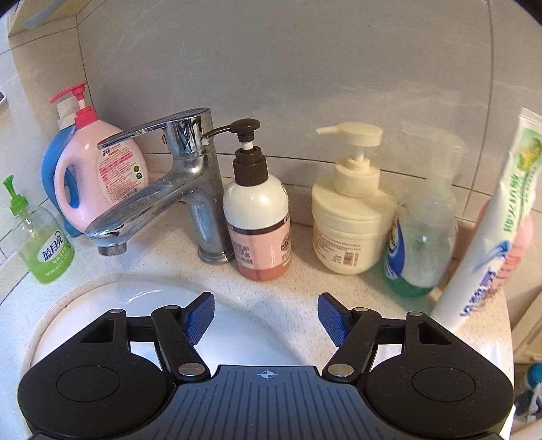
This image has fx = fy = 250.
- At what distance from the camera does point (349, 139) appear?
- 6.8 in
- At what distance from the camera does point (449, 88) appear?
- 6.2 in
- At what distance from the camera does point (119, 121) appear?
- 14.0 in
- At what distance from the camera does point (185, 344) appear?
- 2.7 in
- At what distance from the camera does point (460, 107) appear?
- 6.4 in
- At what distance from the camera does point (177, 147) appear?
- 8.0 in
